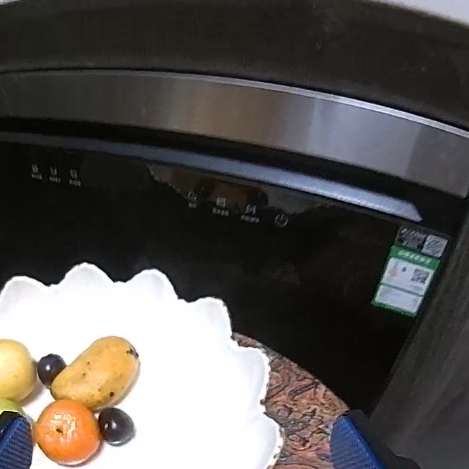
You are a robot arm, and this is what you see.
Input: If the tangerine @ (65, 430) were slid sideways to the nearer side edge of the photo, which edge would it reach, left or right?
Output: Left.
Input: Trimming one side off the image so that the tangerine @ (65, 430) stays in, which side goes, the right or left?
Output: Right.
